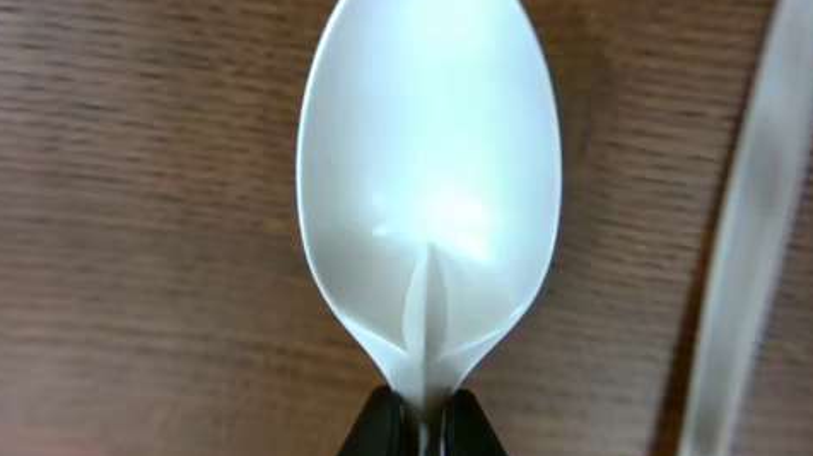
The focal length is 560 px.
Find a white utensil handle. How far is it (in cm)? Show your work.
Pixel: (762, 192)
Opposite edges: (720, 225), (786, 242)
Size in the image = sqrt((786 - 720)^2 + (242 - 225)^2) = 68 px
Real size ≈ 1.2 cm
Depth = focal length * real size / size in the image = 560 * 1.2 / 68 = 9.9 cm
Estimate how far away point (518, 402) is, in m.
0.102
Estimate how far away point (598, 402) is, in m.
0.102
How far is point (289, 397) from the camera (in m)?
0.101
